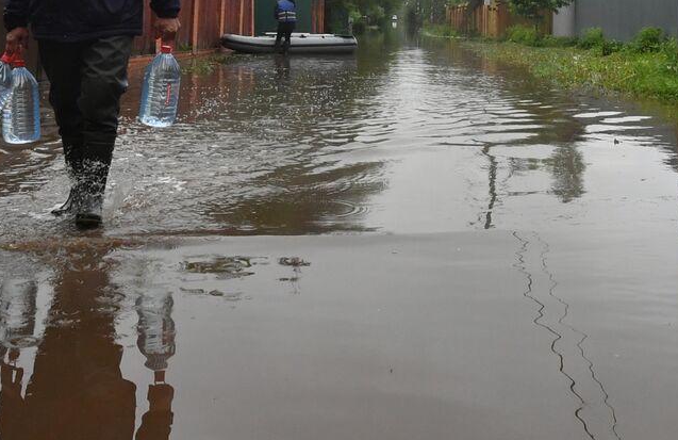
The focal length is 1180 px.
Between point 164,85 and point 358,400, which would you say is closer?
point 358,400

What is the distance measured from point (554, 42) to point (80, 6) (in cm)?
3464

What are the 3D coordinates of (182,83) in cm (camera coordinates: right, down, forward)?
(-226, -197, 1697)

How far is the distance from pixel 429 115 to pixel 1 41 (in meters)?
4.79

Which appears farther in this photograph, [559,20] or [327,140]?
[559,20]

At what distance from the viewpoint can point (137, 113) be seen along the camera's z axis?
11.2m

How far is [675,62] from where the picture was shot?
55.0 feet

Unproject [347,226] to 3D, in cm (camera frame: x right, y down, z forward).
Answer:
(3, 3, 526)

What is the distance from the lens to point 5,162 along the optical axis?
7.15 meters

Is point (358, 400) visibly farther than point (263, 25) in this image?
No

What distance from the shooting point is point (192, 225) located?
519 centimetres

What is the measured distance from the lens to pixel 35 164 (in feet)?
23.3

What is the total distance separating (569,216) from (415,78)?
43.5 feet

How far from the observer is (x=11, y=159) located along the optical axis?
7.32 metres

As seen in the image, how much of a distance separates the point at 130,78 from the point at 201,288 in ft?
42.7

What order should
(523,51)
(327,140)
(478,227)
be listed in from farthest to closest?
(523,51) → (327,140) → (478,227)

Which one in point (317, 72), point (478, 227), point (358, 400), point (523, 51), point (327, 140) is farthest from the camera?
point (523, 51)

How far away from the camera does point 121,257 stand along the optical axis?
14.6ft

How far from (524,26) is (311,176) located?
39503mm

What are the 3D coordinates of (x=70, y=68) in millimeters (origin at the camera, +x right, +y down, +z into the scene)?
(-1216, -686, 5286)

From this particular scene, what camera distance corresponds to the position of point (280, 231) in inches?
201

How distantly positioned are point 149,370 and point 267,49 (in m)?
25.0

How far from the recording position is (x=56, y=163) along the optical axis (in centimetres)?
716
